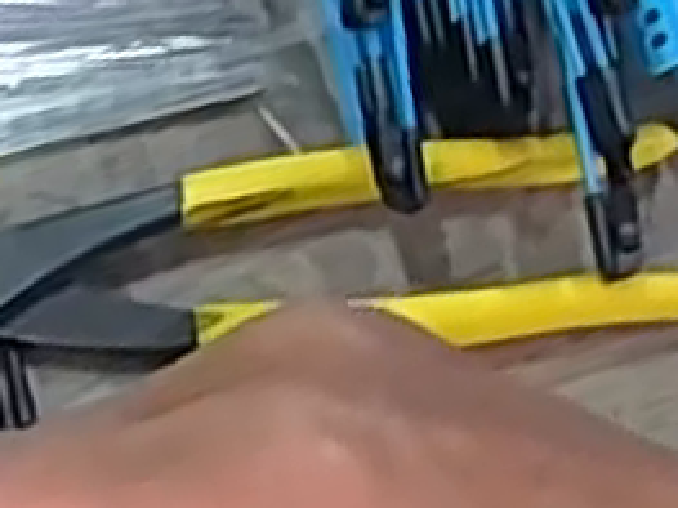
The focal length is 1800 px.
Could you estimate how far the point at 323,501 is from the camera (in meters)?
0.190

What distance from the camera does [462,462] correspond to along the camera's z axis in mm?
201

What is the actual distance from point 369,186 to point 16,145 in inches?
3.32

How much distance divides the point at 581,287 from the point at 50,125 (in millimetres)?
127

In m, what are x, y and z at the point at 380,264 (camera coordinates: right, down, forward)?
(0.009, 0.002, 0.395)

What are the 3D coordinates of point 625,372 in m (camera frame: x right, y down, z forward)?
(0.059, 0.025, 0.386)

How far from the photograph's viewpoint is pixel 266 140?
0.406 meters

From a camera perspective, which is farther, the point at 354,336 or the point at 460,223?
the point at 460,223

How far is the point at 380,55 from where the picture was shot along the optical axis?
38.8 centimetres

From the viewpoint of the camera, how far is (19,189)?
1.318 feet

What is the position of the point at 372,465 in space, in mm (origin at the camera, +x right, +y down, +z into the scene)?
(3, 23, 195)

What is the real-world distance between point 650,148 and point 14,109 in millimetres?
144

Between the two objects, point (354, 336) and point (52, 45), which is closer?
point (354, 336)

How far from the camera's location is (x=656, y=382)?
15.04 inches

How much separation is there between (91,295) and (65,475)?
188mm

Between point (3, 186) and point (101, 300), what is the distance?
41 millimetres

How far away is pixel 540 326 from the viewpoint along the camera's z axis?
1.225ft

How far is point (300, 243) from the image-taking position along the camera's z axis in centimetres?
39.6

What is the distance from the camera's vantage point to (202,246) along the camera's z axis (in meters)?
0.398

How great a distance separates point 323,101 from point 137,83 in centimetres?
4.4
